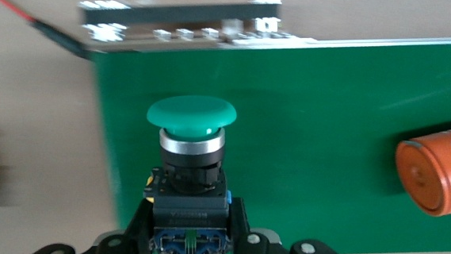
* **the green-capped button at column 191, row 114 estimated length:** 4 centimeters.
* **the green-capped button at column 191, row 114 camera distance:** 13 centimeters.
